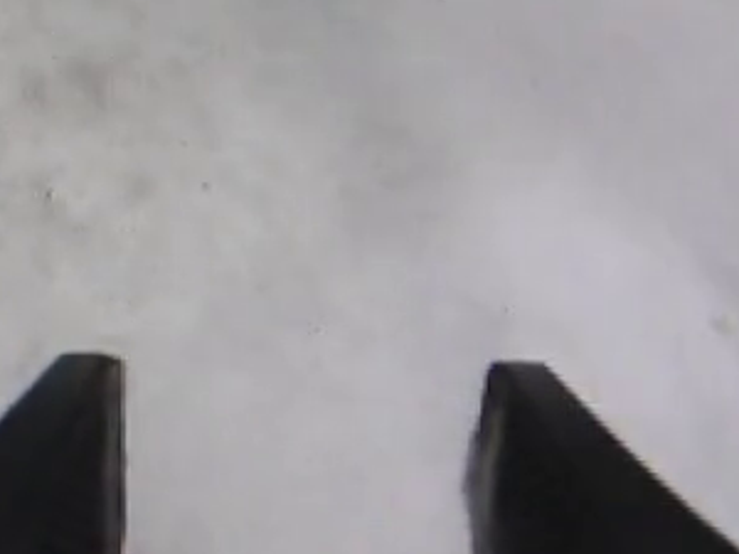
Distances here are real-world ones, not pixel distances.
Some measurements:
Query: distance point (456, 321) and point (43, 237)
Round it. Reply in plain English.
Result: In the real scene, point (456, 321) and point (43, 237) are separated by 12 centimeters, point to point.
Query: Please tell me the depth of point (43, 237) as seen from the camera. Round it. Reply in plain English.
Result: Seen from the camera, point (43, 237) lies at a depth of 30 centimeters.
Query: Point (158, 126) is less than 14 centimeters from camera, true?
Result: No.
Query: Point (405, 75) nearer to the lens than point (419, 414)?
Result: No.
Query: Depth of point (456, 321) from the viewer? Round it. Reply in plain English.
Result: From where the picture was taken, point (456, 321) is about 36 centimeters away.
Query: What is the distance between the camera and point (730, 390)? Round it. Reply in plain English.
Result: Point (730, 390) sits 40 centimeters from the camera.
